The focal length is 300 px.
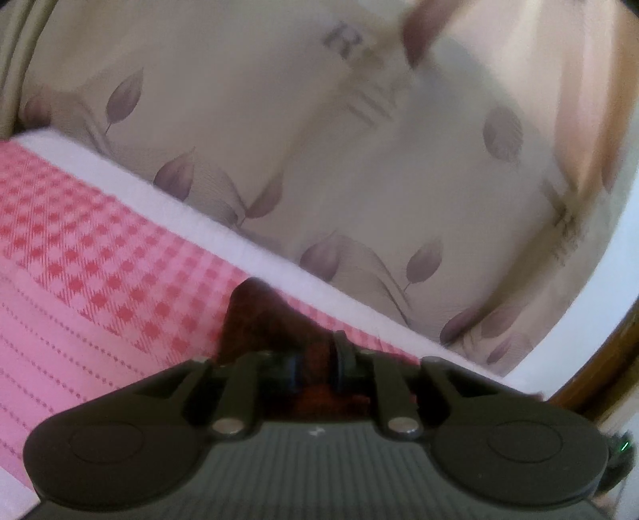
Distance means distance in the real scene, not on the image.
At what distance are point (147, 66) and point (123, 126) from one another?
9.4 cm

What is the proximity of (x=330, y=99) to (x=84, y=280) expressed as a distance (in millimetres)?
320

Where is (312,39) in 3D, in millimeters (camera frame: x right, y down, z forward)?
(-9, -270, 282)

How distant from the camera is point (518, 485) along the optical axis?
34 millimetres

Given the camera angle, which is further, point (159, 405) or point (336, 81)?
point (336, 81)

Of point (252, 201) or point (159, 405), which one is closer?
point (159, 405)

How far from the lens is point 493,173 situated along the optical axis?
0.362 m

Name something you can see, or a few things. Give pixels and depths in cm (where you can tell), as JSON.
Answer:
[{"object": "sheet", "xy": [100, 260], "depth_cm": 21.6}, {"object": "garment", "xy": [260, 320]}]

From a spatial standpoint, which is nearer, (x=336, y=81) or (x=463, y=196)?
(x=336, y=81)

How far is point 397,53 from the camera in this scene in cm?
28.2

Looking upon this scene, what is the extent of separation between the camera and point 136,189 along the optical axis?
329 mm

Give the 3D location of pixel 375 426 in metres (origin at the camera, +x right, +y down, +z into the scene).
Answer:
(0.012, 0.037, 0.060)

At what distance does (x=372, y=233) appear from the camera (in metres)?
0.410

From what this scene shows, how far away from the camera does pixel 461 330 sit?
19.58 inches

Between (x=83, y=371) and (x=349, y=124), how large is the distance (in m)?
0.357

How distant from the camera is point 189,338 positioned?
22.3 centimetres

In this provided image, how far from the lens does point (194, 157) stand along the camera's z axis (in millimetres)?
355

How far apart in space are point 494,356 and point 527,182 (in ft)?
1.181
